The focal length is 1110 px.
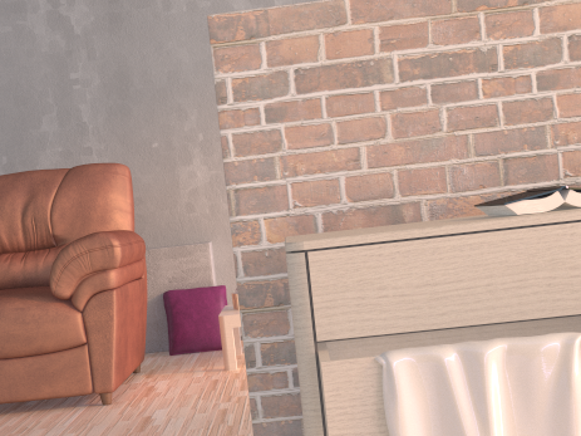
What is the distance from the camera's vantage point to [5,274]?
470 cm

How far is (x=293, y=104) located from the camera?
2.21 m

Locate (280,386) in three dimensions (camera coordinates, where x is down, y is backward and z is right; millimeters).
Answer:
(337, -2214, -20)

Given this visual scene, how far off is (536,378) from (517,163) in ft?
2.47

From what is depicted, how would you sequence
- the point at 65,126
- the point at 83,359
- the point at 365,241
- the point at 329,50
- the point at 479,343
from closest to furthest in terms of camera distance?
the point at 479,343
the point at 365,241
the point at 329,50
the point at 83,359
the point at 65,126

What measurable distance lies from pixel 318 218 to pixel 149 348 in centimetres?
363

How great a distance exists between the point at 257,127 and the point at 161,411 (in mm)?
1930

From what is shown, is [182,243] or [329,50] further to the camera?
[182,243]

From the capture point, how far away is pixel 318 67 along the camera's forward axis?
2209 mm

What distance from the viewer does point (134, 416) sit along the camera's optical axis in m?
3.84

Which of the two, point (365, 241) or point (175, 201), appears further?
point (175, 201)

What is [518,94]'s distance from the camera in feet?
7.25

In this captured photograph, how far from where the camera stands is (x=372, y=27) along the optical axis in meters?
2.21

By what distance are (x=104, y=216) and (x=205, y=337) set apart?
97 centimetres

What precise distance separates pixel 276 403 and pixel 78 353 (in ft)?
6.78

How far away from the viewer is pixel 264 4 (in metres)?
5.85

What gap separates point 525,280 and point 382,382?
34 centimetres

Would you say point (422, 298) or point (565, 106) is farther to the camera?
point (565, 106)

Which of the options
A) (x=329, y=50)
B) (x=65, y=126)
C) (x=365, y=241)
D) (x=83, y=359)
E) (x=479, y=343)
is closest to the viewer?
(x=479, y=343)

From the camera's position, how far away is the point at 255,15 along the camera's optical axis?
2208mm

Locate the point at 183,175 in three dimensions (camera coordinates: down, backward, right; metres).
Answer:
(-0.22, -5.86, -0.56)

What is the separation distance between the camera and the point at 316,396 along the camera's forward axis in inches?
69.2

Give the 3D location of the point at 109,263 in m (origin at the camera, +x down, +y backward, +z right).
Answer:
(0.17, -4.12, -0.67)
